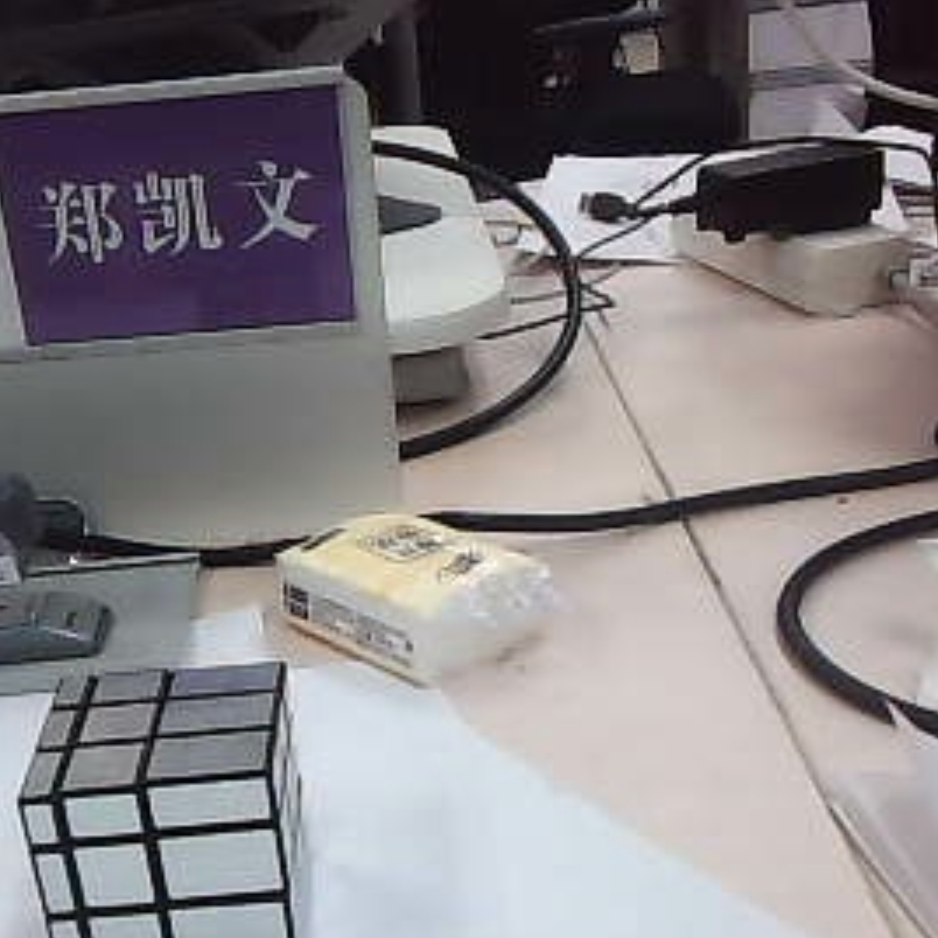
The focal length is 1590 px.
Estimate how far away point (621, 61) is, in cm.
350.5
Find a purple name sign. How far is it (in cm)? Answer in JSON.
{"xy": [176, 215], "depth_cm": 55.2}
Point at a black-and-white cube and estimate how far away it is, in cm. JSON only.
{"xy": [159, 806], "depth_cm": 35.1}
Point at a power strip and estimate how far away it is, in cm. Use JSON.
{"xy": [827, 274], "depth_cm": 78.8}
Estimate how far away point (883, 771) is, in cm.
42.9
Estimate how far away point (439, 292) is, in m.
0.70
